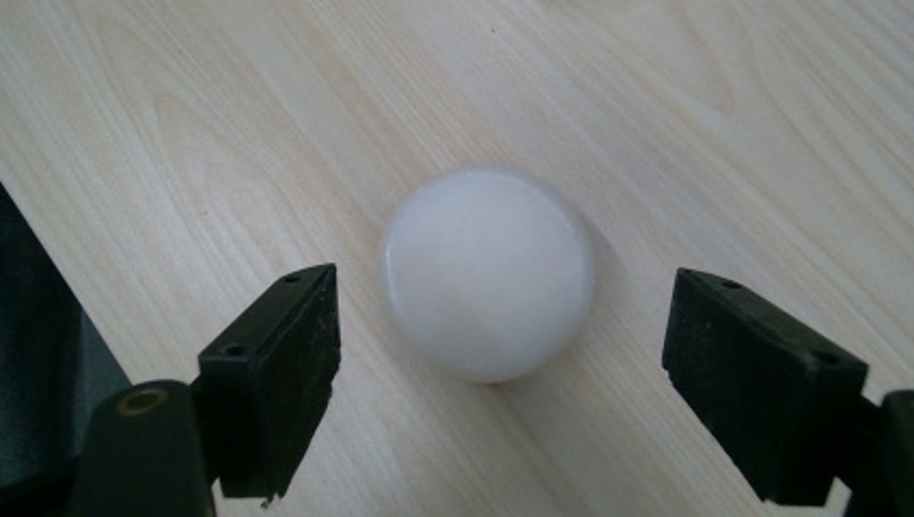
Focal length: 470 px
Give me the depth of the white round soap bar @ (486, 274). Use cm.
Roughly 13.3 centimetres.

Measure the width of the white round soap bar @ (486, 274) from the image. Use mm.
I'd estimate 61 millimetres.

